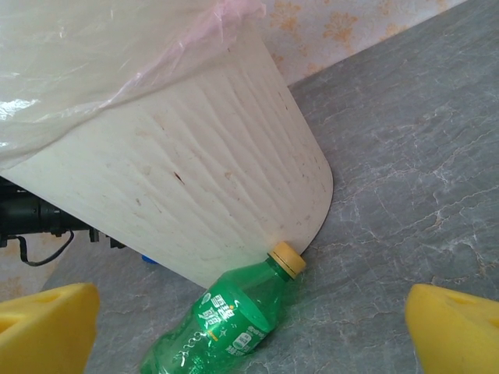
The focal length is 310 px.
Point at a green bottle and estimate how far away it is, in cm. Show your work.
Pixel: (231, 319)
Opposite edges: (201, 296), (253, 347)
Apparent size = sqrt((253 - 201)^2 + (347 - 296)^2) = 73 px
True size: about 5.7 cm
Depth = focal length * true size / apparent size = 310 * 5.7 / 73 = 24.2 cm
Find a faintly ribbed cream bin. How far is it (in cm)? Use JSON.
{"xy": [203, 171], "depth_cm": 21.0}
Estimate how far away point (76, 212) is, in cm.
22.4
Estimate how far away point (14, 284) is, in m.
0.658
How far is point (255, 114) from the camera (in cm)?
22.4
